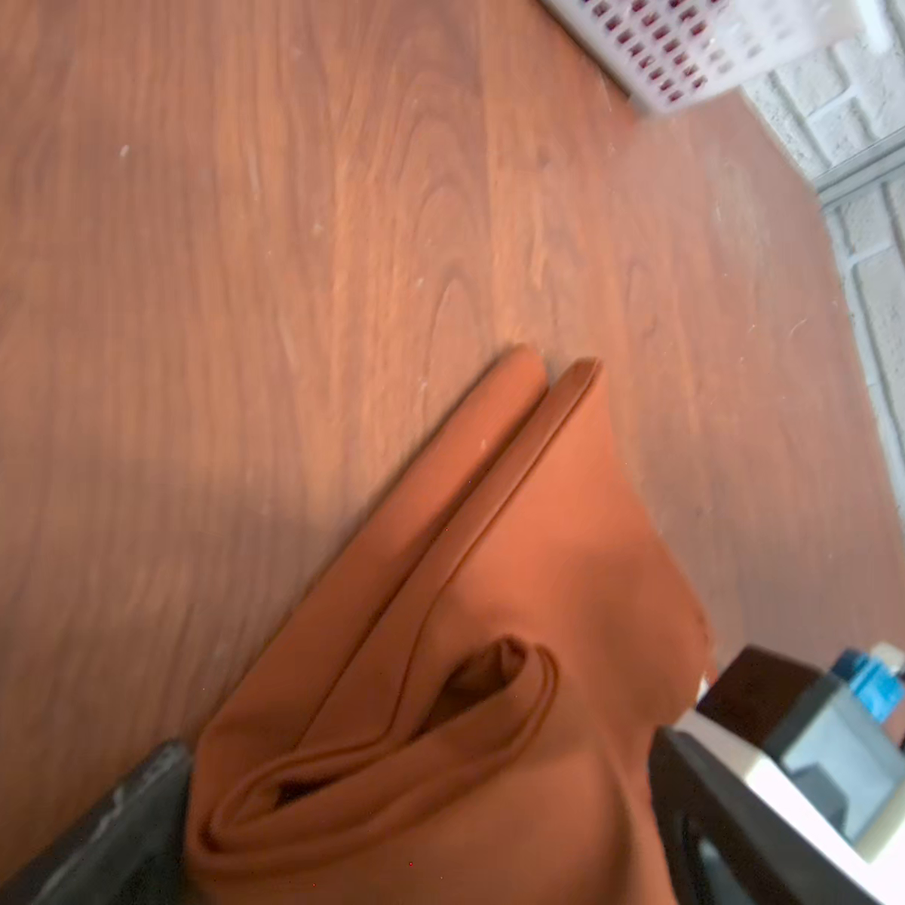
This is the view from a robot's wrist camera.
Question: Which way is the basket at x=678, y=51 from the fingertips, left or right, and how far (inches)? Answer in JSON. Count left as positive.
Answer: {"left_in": -5.2}

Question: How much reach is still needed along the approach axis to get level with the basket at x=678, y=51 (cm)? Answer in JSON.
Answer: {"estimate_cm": 27.1}

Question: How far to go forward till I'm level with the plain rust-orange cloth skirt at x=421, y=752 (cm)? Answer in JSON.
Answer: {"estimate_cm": 0.7}

